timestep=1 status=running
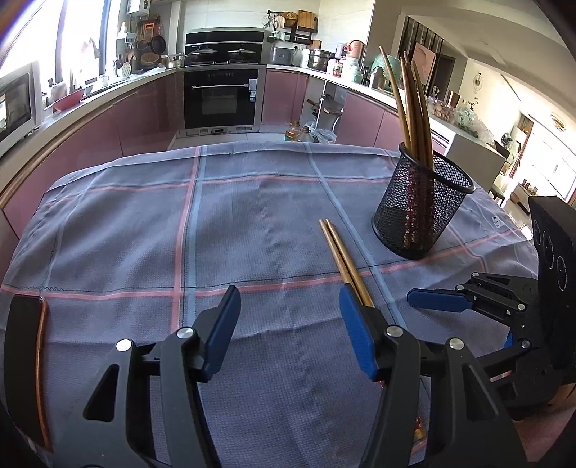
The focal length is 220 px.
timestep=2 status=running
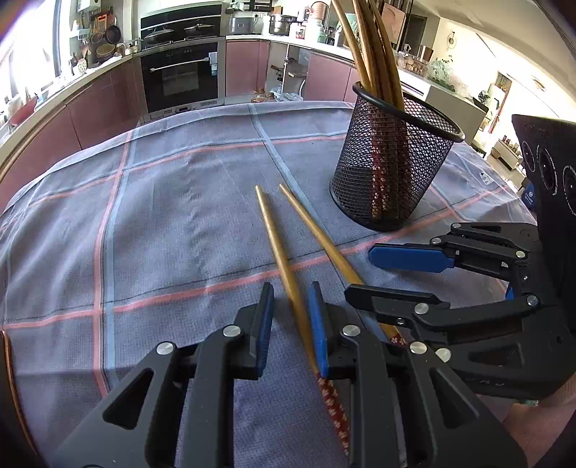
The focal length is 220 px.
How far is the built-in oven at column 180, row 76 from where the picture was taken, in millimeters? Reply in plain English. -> Somewhere near 1549 mm.
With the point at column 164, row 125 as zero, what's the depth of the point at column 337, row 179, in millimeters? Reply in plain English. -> I'd say -45 mm.
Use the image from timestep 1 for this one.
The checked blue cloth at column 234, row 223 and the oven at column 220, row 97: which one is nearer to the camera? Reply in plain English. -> The checked blue cloth sits closer.
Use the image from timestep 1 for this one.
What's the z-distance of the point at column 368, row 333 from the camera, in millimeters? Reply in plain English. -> Maybe 74 mm.
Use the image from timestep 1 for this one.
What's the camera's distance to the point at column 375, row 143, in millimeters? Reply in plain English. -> 1026 mm from the camera.
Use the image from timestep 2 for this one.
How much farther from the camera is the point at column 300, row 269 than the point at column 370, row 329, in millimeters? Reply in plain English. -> Roughly 22 mm farther from the camera.
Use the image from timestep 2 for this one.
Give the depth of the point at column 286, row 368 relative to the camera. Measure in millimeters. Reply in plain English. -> That's 103 mm.
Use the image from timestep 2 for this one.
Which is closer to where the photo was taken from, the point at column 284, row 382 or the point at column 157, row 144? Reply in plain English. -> Should be the point at column 284, row 382.
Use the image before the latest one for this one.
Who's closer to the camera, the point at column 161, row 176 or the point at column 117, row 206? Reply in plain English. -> The point at column 117, row 206, it seems.
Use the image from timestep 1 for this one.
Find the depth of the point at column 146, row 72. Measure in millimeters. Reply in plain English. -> Roughly 1360 mm.
